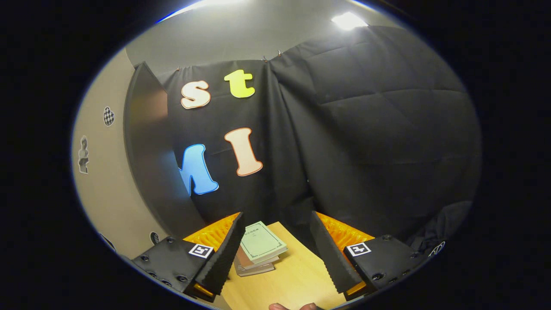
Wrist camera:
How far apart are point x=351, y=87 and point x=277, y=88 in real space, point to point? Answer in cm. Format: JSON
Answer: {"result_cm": 50.2}
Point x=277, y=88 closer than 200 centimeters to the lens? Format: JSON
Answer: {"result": true}
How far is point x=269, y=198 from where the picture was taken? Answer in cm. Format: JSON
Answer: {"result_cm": 88.9}
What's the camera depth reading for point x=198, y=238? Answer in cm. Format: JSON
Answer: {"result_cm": 7.9}
